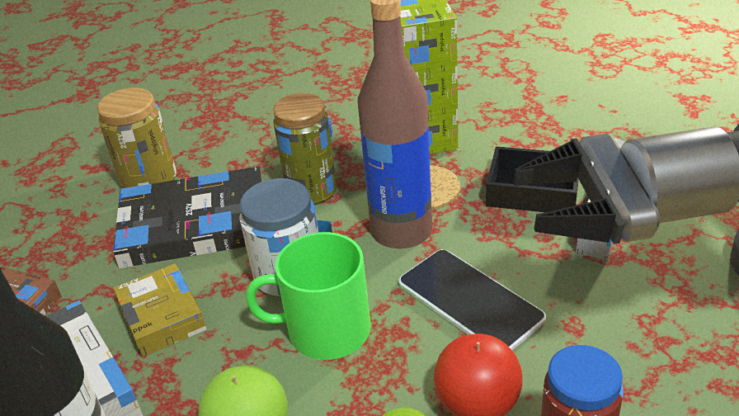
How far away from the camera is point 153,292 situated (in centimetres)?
91.1

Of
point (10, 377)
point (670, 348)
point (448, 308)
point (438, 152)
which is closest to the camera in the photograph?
point (10, 377)

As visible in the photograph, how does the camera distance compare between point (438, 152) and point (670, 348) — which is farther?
point (438, 152)

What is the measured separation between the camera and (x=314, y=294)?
794mm

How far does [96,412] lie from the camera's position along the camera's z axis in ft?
2.242

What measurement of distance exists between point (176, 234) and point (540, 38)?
0.705 meters

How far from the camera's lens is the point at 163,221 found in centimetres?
101.0

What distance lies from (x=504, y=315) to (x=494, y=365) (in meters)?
0.139

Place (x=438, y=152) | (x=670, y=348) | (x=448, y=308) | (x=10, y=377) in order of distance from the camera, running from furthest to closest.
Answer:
(x=438, y=152)
(x=448, y=308)
(x=670, y=348)
(x=10, y=377)

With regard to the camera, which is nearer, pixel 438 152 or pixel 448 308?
pixel 448 308

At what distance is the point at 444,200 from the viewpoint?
1037mm

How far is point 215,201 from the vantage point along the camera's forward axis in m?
1.033

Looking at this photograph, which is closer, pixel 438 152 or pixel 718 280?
pixel 718 280

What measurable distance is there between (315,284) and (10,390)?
36.3 centimetres

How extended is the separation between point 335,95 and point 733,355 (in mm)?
689

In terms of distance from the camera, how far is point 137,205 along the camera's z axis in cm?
103.9

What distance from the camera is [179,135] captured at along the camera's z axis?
121.0 centimetres

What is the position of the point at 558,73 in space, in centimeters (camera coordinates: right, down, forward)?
(29.1, -20.6, 126.3)

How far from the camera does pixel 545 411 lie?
67.8cm

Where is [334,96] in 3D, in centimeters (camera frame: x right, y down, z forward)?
(-5.4, -17.0, 126.2)

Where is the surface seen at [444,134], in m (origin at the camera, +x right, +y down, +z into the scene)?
(0.101, -0.099, 1.107)

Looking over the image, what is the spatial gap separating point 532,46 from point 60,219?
2.526ft

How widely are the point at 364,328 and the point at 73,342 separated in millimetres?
299
